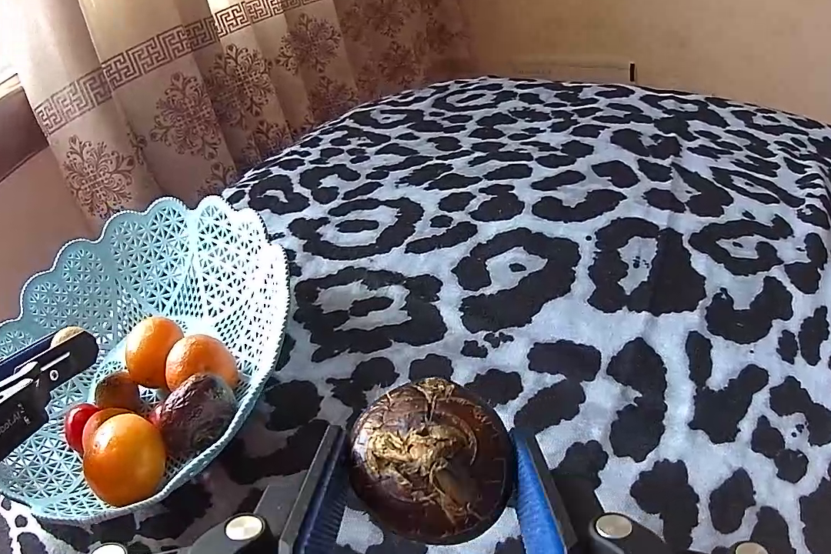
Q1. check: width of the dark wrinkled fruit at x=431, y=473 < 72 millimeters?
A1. Yes

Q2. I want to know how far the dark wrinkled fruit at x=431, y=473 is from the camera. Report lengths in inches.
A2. 4.0

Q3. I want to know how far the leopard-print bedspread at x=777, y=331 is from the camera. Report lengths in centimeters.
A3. 19.4

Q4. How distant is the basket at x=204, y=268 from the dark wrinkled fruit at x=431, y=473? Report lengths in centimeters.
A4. 24.3

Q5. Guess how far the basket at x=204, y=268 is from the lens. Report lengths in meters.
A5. 0.283

